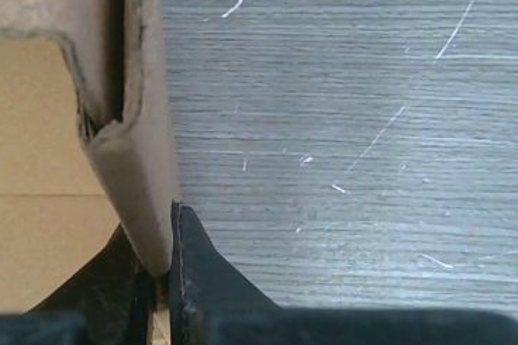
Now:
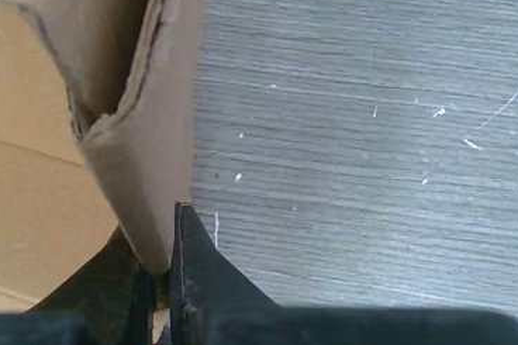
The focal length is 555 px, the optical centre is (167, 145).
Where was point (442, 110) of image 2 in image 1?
[309, 158]
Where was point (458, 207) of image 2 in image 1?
[332, 252]
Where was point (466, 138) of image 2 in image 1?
[334, 184]
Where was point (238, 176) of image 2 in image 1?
hidden
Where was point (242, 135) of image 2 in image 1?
hidden
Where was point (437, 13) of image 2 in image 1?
[296, 62]
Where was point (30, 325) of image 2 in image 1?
on the gripper
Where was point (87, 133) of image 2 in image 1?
moved
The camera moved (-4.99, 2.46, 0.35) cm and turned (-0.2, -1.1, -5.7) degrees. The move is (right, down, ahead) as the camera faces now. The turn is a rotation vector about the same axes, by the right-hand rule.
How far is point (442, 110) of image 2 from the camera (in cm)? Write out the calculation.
In image 1: (309, 158)
Lens distortion: small
Corrected for the turn = (309, 158) rotated by (0.2, 1.1, 5.7) degrees = (318, 171)
Parallax in x = 318 - 442 = -124 px
Pixels from centre = 318 - 167 = 151 px
Depth = (focal length × move right - pixels from centre × move ahead) / parallax = (555 × (-4.99) - 151 × 0.35) / (-124) = (-2769.45 - 52.85) / (-124) = -2822.3 / (-124) = 22.8 cm
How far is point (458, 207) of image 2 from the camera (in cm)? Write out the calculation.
In image 1: (332, 252)
Lens distortion: small
Corrected for the turn = (332, 252) rotated by (0.2, 1.1, 5.7) degrees = (332, 267)
Parallax in x = 332 - 458 = -126 px
Pixels from centre = 332 - 167 = 165 px
Depth = (focal length × move right - pixels from centre × move ahead) / parallax = (555 × (-4.99) - 165 × 0.35) / (-126) = (-2769.45 - 57.75) / (-126) = -2827.2 / (-126) = 22.4 cm
